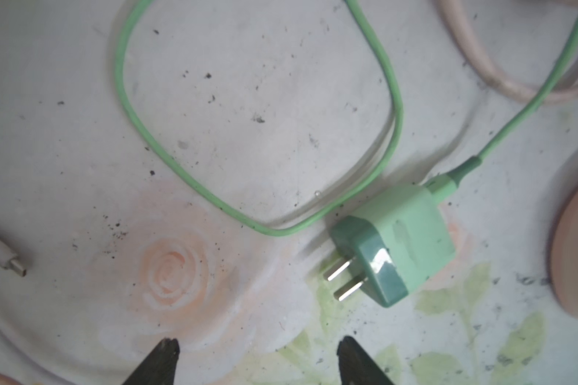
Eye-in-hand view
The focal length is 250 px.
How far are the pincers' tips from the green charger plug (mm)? 76 millimeters
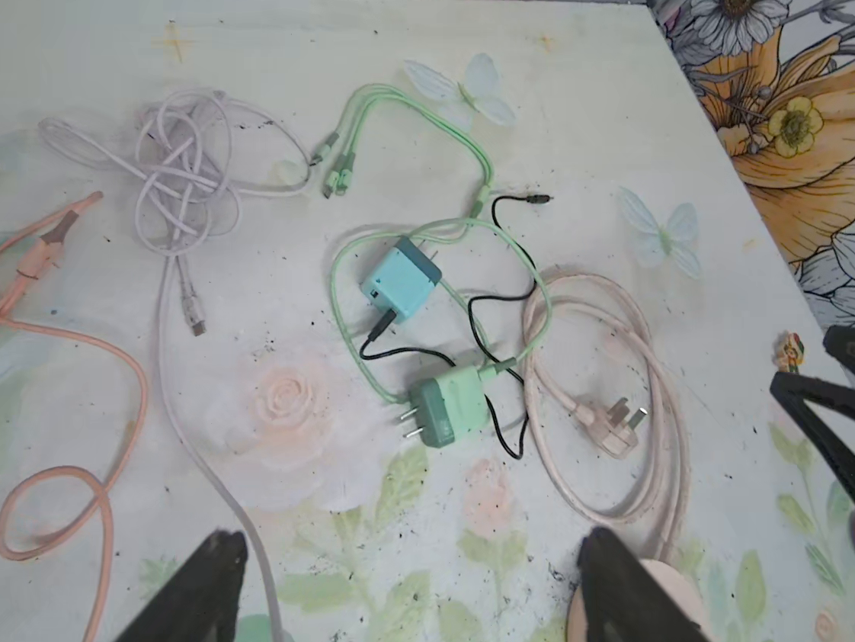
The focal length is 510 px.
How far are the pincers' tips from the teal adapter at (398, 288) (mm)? 269 millimeters
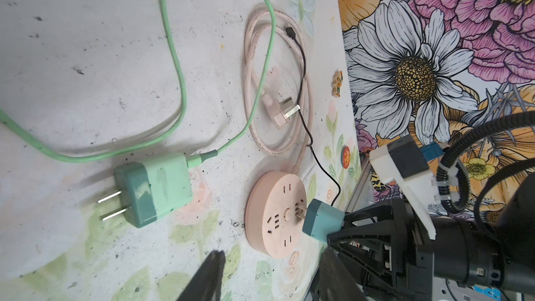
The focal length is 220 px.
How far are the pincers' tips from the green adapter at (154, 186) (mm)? 107 millimeters
